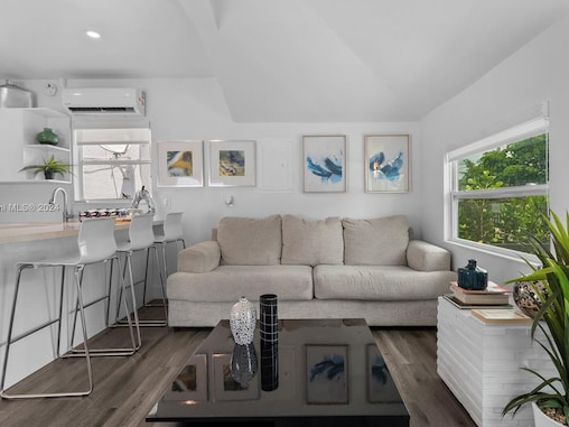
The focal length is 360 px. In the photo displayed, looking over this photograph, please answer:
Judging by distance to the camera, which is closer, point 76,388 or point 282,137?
point 76,388

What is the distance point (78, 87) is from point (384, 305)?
405cm

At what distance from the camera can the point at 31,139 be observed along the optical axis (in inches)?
157

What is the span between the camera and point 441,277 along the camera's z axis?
305 cm

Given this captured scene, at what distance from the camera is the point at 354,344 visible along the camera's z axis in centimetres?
173

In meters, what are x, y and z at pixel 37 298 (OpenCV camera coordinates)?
(-1.66, 0.57, 2.39)

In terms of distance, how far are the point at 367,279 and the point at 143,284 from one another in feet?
8.33

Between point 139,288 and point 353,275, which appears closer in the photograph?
point 353,275

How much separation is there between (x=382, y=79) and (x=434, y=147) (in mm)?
939

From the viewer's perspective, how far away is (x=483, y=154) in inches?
118

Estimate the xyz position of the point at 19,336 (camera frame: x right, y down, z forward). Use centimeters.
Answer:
(-165, 77, 221)

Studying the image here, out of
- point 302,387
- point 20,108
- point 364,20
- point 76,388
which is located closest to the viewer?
point 302,387

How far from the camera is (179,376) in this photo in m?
1.46

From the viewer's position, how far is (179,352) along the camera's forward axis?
267 centimetres

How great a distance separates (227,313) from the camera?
3094mm

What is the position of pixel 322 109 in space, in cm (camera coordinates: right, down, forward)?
(41, -114, 393)

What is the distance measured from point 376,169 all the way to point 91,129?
341cm

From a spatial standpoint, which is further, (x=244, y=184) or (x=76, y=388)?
(x=244, y=184)

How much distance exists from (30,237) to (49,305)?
75 centimetres

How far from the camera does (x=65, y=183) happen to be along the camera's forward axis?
415cm

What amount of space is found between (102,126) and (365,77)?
3055 millimetres

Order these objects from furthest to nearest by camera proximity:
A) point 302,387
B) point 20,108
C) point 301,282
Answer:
point 20,108 > point 301,282 > point 302,387

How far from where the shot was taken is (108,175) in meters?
4.24
